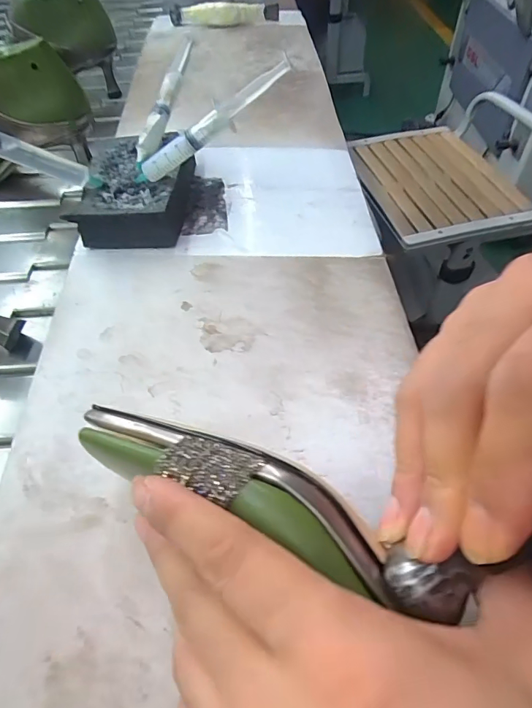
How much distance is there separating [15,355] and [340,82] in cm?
227.2

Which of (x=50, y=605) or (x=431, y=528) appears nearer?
(x=431, y=528)

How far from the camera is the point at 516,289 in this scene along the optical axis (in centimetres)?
14.5

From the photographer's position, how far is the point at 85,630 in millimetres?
199

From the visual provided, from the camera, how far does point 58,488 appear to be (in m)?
0.24

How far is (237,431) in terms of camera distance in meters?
0.26

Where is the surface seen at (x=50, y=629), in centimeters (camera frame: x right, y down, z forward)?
(-9.6, 12.3, 19.9)

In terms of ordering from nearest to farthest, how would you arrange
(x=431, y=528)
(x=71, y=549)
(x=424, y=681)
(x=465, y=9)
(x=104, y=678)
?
(x=424, y=681) < (x=431, y=528) < (x=104, y=678) < (x=71, y=549) < (x=465, y=9)

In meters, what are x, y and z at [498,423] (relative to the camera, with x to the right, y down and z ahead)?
(0.061, 0.018, 0.116)

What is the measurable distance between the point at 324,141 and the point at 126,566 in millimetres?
450

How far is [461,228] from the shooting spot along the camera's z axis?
0.79m

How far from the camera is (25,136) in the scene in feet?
1.60

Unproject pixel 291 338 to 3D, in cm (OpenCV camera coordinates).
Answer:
(1.7, -1.1, 30.1)

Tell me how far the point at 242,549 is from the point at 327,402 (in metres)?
0.15

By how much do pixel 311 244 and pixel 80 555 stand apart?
0.27 m

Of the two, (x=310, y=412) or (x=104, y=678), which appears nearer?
(x=104, y=678)

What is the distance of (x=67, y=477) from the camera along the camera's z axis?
244 mm

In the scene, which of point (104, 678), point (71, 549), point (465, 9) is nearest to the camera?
point (104, 678)

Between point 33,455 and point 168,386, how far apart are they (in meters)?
0.08

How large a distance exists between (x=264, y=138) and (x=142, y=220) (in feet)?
0.68

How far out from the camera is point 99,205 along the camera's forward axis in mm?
348

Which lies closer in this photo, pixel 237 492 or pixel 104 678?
pixel 237 492

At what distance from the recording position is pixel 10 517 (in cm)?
23.1
